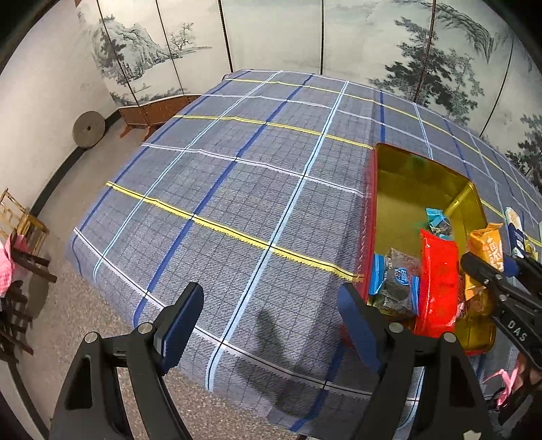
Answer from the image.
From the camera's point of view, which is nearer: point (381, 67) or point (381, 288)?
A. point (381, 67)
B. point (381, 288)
B. point (381, 288)
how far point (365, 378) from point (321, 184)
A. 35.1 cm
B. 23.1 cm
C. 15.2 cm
B. 23.1 cm
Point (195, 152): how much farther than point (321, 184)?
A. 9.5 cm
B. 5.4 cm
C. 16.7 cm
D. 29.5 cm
B. 5.4 cm
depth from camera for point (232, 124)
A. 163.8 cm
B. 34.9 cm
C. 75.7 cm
B. 34.9 cm
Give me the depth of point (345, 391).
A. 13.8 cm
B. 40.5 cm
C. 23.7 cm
A. 13.8 cm
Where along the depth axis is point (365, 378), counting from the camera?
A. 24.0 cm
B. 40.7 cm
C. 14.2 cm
C. 14.2 cm
